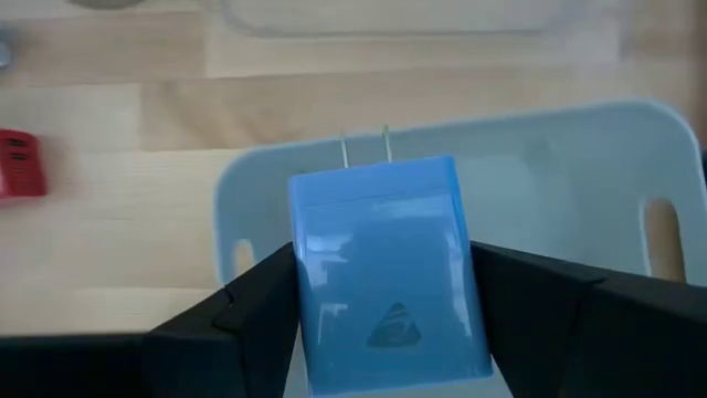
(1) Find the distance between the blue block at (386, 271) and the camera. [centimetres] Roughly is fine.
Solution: Approx. 9 centimeters.
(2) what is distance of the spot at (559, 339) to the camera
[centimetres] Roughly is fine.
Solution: Approx. 6 centimeters.
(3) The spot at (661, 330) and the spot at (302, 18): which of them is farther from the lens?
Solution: The spot at (302, 18).
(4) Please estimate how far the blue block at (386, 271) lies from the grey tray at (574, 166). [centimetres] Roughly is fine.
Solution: Approx. 18 centimeters.
